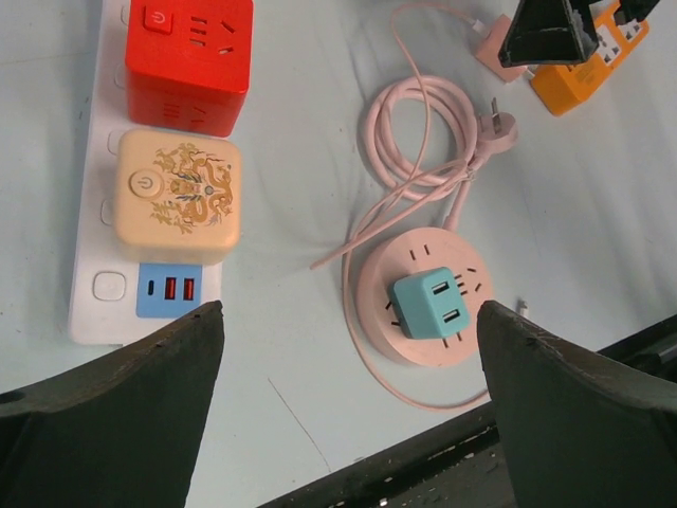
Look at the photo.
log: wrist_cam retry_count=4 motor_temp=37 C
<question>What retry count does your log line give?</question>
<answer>The retry count is 4.</answer>
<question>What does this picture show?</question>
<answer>It shows a gripper over a pale surface with a white power strip, a round pink socket hub with a coiled cable, and several colourful cube-shaped adapters.</answer>
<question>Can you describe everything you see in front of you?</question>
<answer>A pale surface holds a white power strip with a red cube, a beige cube bearing a golden dragon design, and a small blue block with red USB ports on it. Beside it is a round pink socket hub with a teal cube plugged into its top and a coiled pink cable ending in a plug. Dark gripper fingers show at the bottom, and an orange block, a small pink block and a black object are near the top right.</answer>
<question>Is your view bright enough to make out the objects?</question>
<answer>Yes, the lighting is even and the objects are clearly visible.</answer>
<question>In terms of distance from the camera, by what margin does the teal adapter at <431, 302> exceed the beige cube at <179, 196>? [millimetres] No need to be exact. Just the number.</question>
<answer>53</answer>
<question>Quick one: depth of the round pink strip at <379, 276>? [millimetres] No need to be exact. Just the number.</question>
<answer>311</answer>
